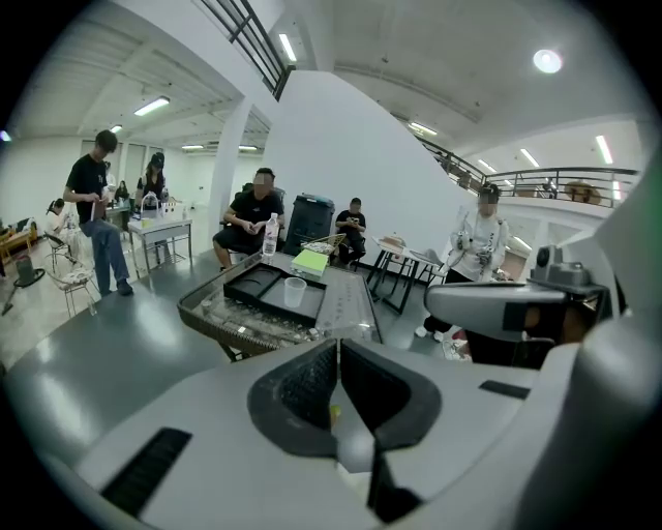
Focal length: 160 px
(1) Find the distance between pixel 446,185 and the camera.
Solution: Roughly 2.49 metres from the viewpoint.
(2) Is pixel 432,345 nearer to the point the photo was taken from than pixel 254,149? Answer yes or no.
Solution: Yes
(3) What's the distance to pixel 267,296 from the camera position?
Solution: 0.49 metres from the camera.
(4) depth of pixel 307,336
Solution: Somewhere near 0.40 metres.
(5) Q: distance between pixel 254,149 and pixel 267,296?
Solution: My estimate is 5.82 metres.
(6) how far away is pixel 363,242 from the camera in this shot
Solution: The depth is 2.55 metres.
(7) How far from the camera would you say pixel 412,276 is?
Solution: The depth is 1.72 metres.
